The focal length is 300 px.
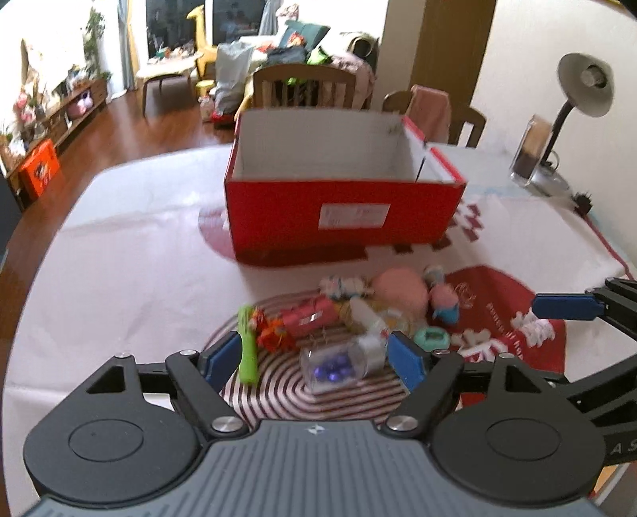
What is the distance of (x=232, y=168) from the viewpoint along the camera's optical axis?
0.302 metres

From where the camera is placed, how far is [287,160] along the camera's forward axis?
48.2 centimetres

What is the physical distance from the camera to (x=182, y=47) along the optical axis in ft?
9.654

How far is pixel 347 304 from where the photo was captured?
30.5cm

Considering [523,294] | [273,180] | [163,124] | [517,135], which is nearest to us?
[273,180]

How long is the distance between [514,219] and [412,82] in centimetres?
192.8

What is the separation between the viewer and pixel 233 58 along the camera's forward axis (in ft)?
6.020

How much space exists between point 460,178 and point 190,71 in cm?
321.4

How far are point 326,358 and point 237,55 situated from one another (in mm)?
2384

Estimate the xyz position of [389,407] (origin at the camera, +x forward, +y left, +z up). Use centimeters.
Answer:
(23.7, -6.5, -12.6)

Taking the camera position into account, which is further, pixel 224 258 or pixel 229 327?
pixel 224 258

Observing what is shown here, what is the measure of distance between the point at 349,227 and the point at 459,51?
237.2 cm

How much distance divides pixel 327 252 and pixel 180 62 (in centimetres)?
354.6

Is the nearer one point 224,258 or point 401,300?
point 401,300

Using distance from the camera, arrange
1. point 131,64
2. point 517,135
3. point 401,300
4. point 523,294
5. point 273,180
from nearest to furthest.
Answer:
point 273,180, point 401,300, point 523,294, point 517,135, point 131,64

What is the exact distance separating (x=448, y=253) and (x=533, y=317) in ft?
0.504

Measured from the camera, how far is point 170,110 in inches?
103.00

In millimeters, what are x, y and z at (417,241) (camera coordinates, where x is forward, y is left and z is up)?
(388, -138, 32)

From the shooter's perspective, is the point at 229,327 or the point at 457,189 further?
the point at 457,189

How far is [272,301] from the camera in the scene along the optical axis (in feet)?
1.040

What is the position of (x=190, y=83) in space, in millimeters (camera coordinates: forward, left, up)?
(2582, 1349, 1972)

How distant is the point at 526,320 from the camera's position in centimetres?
31.0

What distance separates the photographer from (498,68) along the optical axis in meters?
0.823
